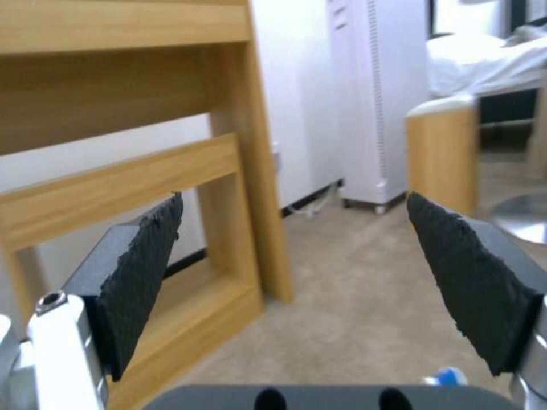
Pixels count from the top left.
From where this photo was taken, how far away is point (38, 282), in centimeters? Answer: roughly 62.8 cm
Distance of point (322, 168) from the lens, in centimeters? Answer: roughly 193.0 cm
How far away does point (390, 303) sit from the point where this was shot, in centimeters? Answer: roughly 85.9 cm
Find the depth of point (437, 90). Answer in centimeters. Answer: roughly 209.4 cm
Tell me the distance between point (437, 90) and point (390, 303). Answer in centimeters. Answer: roughly 176.2 cm
